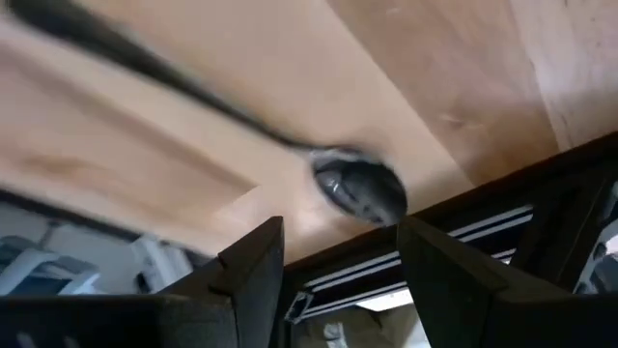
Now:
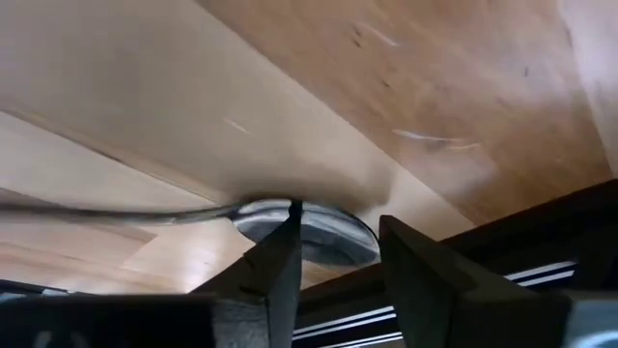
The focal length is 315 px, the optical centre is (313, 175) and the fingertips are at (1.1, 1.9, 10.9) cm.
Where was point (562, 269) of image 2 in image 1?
[524, 213]
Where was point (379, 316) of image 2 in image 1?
[392, 261]
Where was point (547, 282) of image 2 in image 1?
[521, 223]
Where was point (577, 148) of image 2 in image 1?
[539, 131]
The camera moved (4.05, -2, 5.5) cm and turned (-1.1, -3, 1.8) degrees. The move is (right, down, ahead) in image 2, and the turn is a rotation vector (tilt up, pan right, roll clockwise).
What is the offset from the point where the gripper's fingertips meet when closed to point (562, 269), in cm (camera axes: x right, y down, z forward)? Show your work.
Same point in image 1: (524, 213)
Lens distortion: small
Without the rotation = (524, 213) rotated by (1.1, 3, -1.8) degrees = (549, 201)
Shift in y = 201 - 269 = -68 px
Pixels from centre = 201 - 175 = 26 px
Depth = (focal length * move down - pixels from centre * move ahead) / shift = (315 * (-2) - 26 * 5.5) / (-68) = (-630 - 143) / (-68) = -773 / (-68) = 11.4 cm
Right of the camera = (x - centre x) * depth / focal length = (562 - 313) * 11.4 / 315 = 9.0 cm
Down from the camera = (y - centre y) * depth / focal length = (269 - 175) * 11.4 / 315 = 3.4 cm
Offset = (right, down, depth) - fingertips = (9.0, 3.4, 11.4) - (1.1, 1.9, 10.9) = (7.9, 1.5, 0.5) cm
Between the fingers? no
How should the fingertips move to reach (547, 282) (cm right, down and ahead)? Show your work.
Same point in image 1: (521, 223)
Lens distortion: small
Without the rotation = (521, 223) rotated by (1.1, 3, -1.8) degrees = (546, 211)
Shift in y = 211 - 282 = -71 px
Pixels from centre = 211 - 175 = 36 px
Depth = (focal length * move down - pixels from centre * move ahead) / shift = (315 * (-2) - 36 * 5.5) / (-71) = (-630 - 198) / (-71) = -828 / (-71) = 11.7 cm
Right of the camera = (x - centre x) * depth / focal length = (547 - 313) * 11.7 / 315 = 8.7 cm
Down from the camera = (y - centre y) * depth / focal length = (282 - 175) * 11.7 / 315 = 4.0 cm
Offset = (right, down, depth) - fingertips = (8.7, 4.0, 11.7) - (1.1, 1.9, 10.9) = (7.6, 2.1, 0.8) cm
Between the fingers? no
